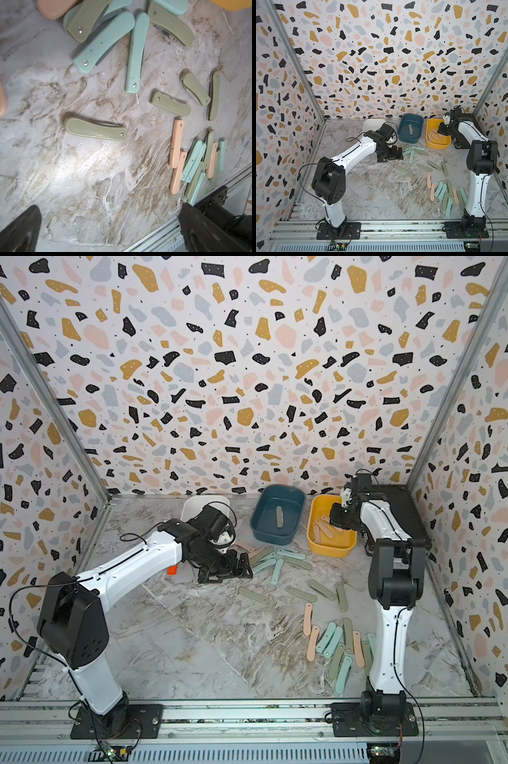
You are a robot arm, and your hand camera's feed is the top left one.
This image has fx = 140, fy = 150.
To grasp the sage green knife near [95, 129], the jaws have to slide left.
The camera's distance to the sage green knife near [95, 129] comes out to 0.199 metres.
